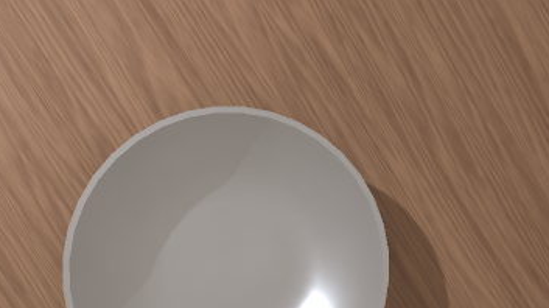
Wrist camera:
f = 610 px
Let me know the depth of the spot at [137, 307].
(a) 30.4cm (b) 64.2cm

a

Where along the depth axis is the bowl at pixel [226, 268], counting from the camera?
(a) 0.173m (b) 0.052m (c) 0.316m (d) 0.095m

c

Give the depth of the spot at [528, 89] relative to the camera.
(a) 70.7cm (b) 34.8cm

b

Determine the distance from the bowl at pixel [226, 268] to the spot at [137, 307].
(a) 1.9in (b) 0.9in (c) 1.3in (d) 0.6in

a

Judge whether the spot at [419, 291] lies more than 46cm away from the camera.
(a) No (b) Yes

a

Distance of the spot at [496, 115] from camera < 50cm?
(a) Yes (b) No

a

